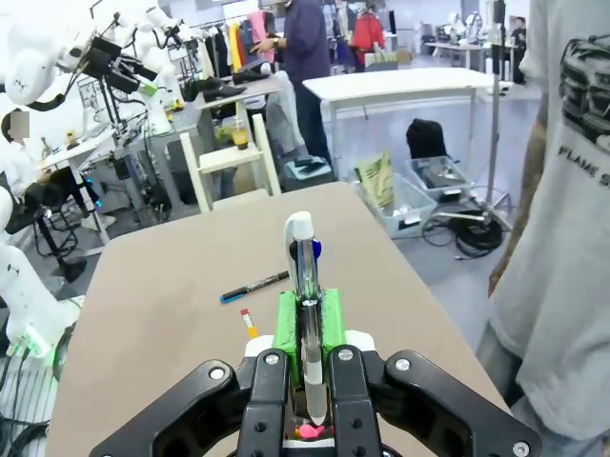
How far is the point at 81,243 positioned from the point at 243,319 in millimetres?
2695

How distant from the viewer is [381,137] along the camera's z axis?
3.534m

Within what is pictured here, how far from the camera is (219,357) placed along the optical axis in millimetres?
437

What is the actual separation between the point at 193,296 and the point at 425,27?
6.792 m

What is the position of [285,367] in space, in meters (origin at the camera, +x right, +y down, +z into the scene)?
(-0.006, 0.040, 0.098)

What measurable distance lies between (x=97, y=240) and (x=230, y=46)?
2634 mm

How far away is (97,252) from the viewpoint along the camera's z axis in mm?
2369

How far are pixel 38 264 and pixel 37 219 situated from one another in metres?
0.778

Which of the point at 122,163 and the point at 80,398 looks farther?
the point at 122,163

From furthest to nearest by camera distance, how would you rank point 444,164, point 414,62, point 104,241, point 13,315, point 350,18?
point 414,62 > point 350,18 > point 444,164 > point 104,241 > point 13,315

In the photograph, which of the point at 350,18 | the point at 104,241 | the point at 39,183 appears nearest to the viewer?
the point at 39,183

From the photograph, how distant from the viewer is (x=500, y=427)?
2.59 inches

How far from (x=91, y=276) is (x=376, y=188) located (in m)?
2.134

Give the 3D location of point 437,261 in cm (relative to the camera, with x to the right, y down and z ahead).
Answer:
(74.4, 14.3, 184.6)

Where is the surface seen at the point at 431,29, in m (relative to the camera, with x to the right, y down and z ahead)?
(2.379, -3.907, 5.437)

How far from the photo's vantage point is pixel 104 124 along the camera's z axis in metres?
2.337

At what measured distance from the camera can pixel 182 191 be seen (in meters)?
2.561

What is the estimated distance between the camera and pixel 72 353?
0.458 meters

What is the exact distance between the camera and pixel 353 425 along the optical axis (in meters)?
0.078

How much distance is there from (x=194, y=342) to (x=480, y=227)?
1963 millimetres

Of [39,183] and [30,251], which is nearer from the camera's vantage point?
[39,183]

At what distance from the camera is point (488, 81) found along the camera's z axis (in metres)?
1.758

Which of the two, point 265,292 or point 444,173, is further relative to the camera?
point 444,173
